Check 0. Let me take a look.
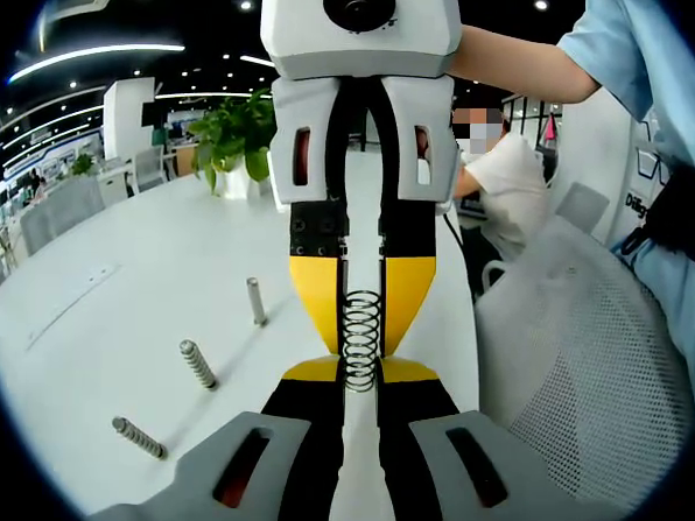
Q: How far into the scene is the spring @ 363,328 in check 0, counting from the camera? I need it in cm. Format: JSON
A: {"estimate_cm": 11.1}
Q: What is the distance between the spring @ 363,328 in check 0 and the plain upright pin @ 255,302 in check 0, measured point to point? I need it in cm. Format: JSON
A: {"estimate_cm": 16.4}
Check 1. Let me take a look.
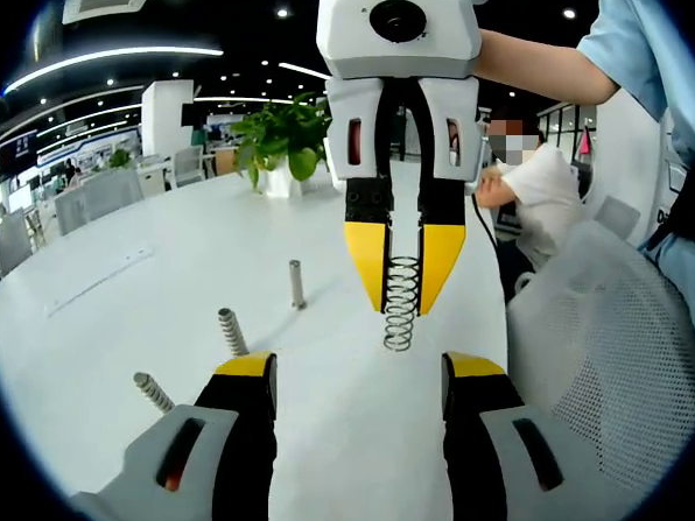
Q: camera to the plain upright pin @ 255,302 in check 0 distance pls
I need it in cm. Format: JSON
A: {"estimate_cm": 23.9}
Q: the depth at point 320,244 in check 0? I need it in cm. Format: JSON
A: {"estimate_cm": 9.9}
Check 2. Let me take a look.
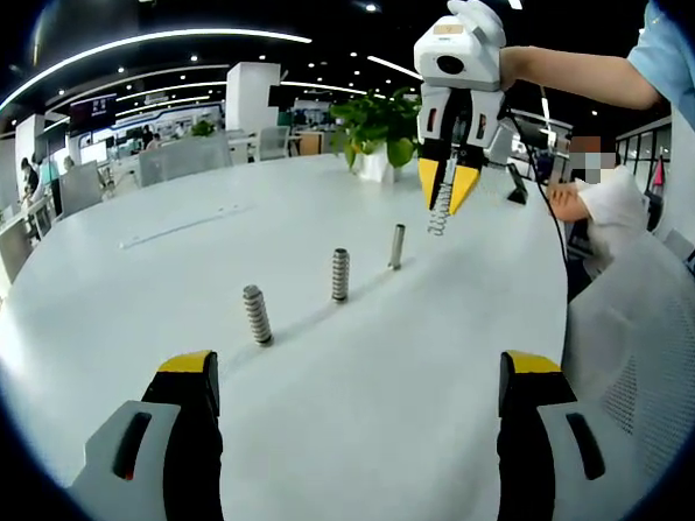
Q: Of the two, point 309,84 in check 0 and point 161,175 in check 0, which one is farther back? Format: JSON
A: {"estimate": "point 161,175 in check 0"}
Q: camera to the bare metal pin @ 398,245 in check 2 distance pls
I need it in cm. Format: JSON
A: {"estimate_cm": 29.4}
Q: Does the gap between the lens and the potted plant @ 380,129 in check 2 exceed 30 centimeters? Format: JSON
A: {"estimate": true}
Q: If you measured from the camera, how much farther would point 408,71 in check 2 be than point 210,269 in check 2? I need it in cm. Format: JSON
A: {"estimate_cm": 433.0}
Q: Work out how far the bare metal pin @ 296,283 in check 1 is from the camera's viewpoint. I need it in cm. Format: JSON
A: {"estimate_cm": 26.0}
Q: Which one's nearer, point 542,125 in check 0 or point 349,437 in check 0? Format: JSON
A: {"estimate": "point 349,437 in check 0"}
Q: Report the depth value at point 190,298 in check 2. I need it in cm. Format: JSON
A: {"estimate_cm": 23.9}
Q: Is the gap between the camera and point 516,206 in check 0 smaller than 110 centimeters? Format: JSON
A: {"estimate": true}
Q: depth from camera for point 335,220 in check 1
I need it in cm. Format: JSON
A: {"estimate_cm": 53.1}
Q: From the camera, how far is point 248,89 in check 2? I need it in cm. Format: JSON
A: {"estimate_cm": 401.0}
